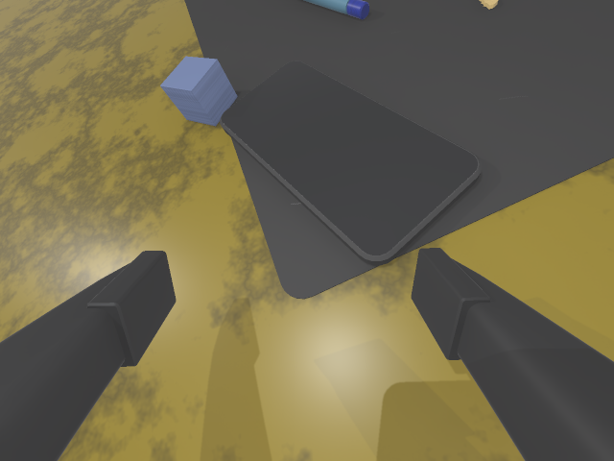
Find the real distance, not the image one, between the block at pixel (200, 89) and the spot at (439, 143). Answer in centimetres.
Roughly 14.4 centimetres in a straight line.
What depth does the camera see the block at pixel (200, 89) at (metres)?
Somewhere near 0.182 metres.
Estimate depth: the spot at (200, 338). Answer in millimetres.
It's roughly 135 millimetres from the lens.
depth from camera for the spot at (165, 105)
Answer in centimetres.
It's 23.2 centimetres away.
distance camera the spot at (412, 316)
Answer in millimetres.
The depth is 117 millimetres.
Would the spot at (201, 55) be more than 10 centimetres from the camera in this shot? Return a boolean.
True
